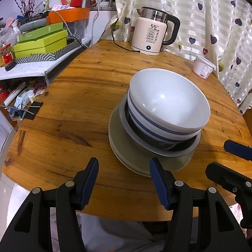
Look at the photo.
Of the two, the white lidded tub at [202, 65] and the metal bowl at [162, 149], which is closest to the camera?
metal bowl

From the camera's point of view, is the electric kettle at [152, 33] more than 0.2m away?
yes

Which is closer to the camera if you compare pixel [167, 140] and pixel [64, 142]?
pixel [167, 140]

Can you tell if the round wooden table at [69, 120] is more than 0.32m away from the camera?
no

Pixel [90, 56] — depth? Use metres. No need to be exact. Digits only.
0.38

